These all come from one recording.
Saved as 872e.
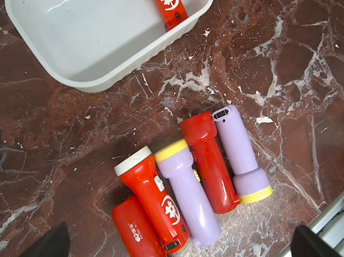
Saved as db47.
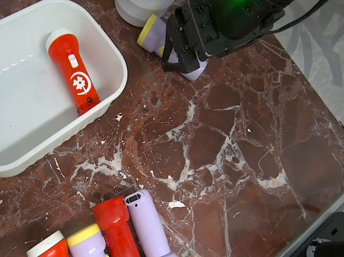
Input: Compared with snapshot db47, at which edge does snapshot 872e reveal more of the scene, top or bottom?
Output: bottom
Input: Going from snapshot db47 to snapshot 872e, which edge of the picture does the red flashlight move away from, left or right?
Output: left
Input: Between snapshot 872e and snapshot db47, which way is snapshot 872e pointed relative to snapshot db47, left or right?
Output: left
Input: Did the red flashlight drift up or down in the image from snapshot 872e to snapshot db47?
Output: down
